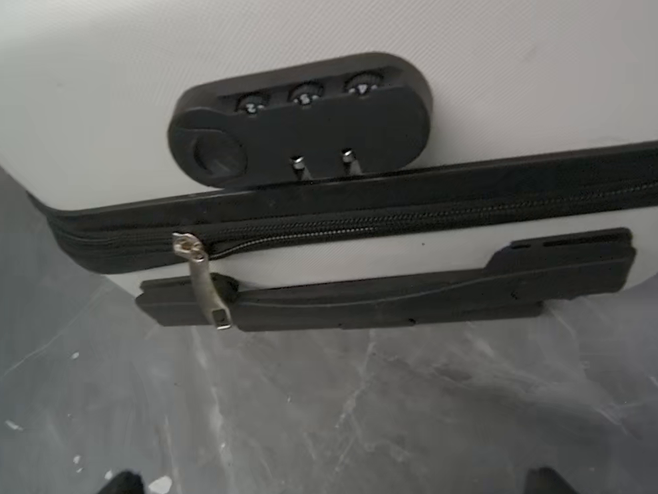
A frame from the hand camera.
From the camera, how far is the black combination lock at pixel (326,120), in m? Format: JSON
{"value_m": 0.124}

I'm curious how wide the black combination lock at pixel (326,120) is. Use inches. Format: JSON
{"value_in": 1.3}

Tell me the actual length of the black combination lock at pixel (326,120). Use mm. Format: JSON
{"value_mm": 76}

